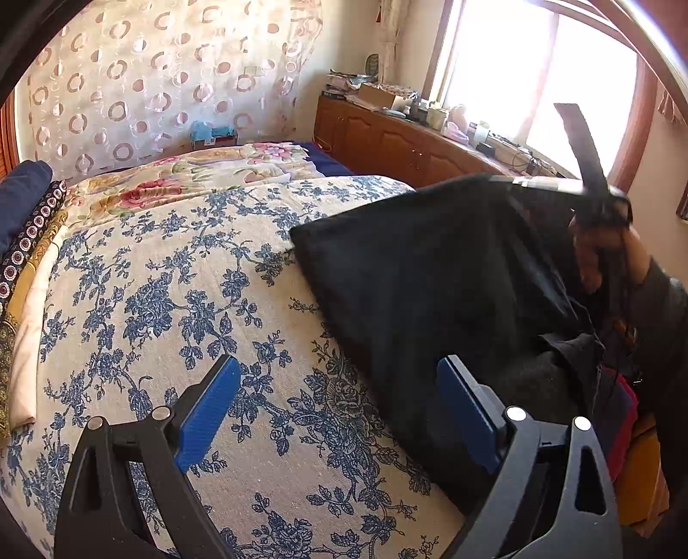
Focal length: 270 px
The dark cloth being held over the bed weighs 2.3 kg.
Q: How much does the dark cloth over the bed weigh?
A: The dark cloth weighs 2.3 kg.
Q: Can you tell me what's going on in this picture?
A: In a bright bedroom, a hand on the right holds a black gripper-like device near a dark cloth over a bed with a floral cover, with the camera's own gripper jaws in the foreground.
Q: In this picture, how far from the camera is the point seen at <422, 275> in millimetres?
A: 208 mm
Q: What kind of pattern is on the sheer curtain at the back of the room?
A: It has a pattern of rings and dots.
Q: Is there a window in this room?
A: Yes, there is.
